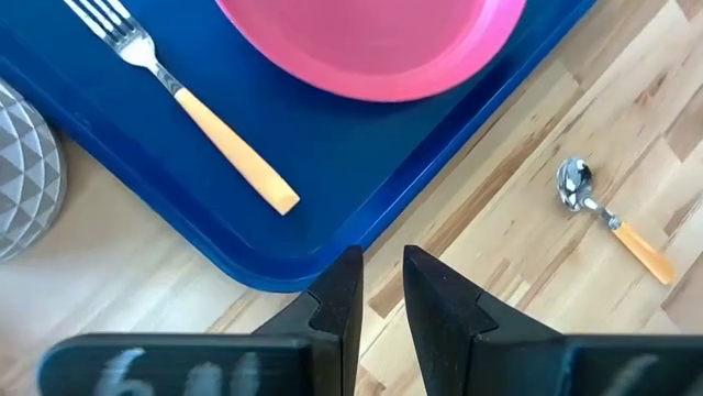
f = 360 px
Which way should the gripper move sideways to bump into the fork at 108,20, right or left, from the camera's view?
left
Of left or right, which half of the picture contains the spoon at 575,176?
right
Pushing the fork at 108,20 in a straight line until it touches the spoon at 575,176: which way does the fork at 108,20 travel in the camera's view, left or right?
right
